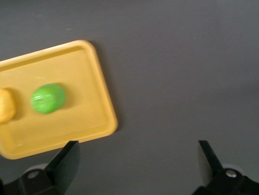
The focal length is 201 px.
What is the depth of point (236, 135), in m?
0.586
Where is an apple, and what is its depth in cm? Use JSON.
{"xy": [48, 99], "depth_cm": 48.7}
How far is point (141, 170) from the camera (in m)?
0.594
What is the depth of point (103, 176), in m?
0.592
